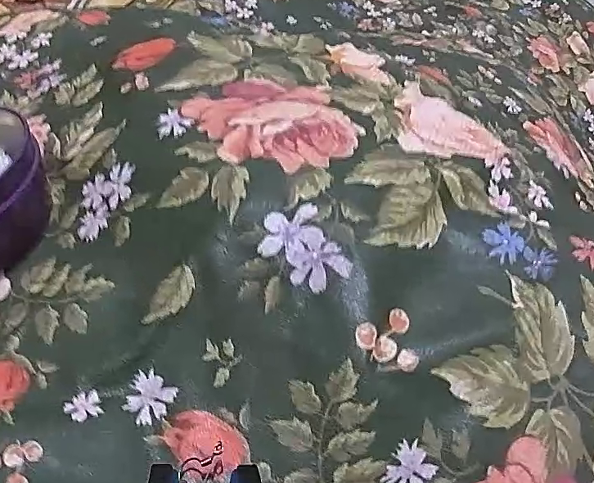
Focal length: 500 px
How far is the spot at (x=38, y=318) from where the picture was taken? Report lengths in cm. 14.1
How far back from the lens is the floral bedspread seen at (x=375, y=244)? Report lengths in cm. 14.8
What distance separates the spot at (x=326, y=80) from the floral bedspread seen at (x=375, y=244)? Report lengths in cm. 9.2
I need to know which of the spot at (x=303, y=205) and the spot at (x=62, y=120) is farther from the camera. spot at (x=62, y=120)
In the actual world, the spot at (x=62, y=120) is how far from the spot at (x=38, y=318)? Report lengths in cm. 9.5
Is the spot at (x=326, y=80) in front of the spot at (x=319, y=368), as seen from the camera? No.
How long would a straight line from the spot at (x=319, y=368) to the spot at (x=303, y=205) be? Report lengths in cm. 4.9
